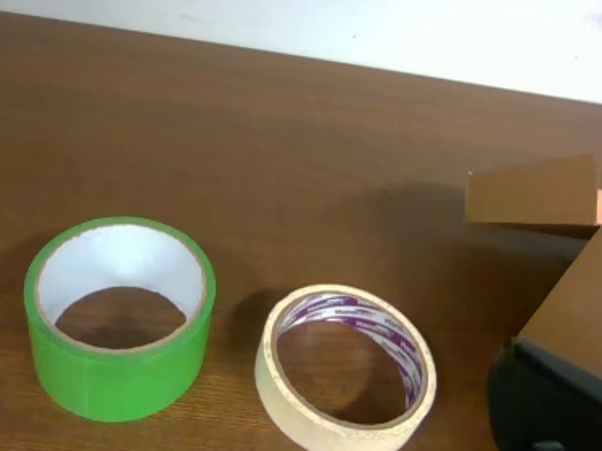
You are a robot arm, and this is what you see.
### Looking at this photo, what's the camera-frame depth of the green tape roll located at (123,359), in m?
It's about 0.216 m away.

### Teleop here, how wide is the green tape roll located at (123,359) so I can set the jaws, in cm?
Probably around 7.8 cm.

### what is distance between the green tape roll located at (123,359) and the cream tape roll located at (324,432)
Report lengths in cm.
It comes to 9.6 cm.

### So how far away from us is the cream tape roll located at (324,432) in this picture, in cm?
Estimated at 23.4 cm.

